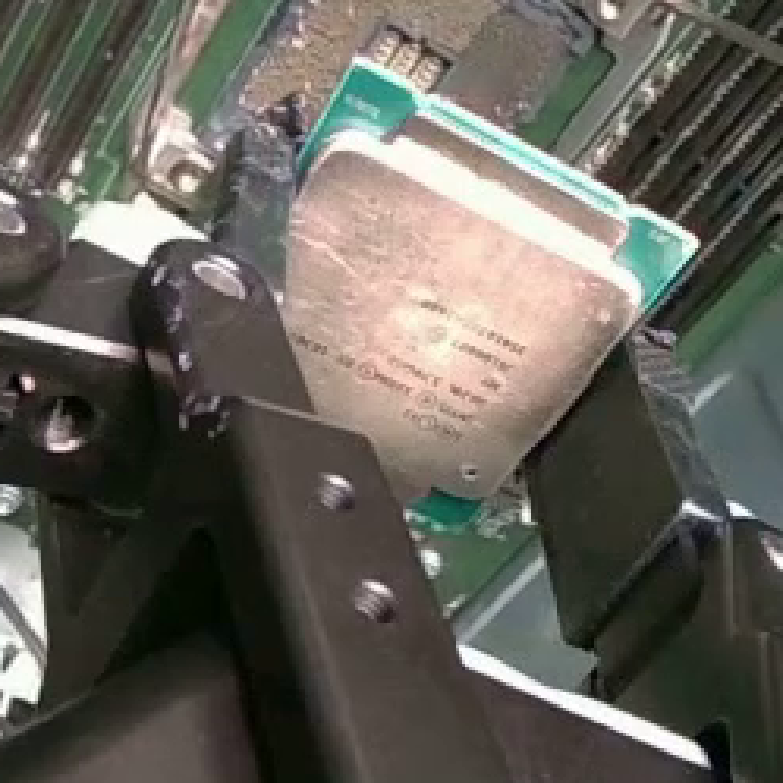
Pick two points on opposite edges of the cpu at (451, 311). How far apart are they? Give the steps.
True size ≈ 4.1 cm
Edges: (290, 221), (584, 385)
Size in the image = √((584 - 290)² + (385 - 221)²) = 337 px
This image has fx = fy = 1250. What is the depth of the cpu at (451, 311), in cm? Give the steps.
Distance = focal length × true size / size in the image = 1250 × 4.1 / 337 = 15.2 cm
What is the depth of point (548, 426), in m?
0.152
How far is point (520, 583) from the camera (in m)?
0.297
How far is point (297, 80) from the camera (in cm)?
23.0
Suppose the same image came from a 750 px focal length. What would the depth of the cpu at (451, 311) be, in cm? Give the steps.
Distance = focal length × true size / size in the image = 750 × 4.1 / 337 = 9.1 cm
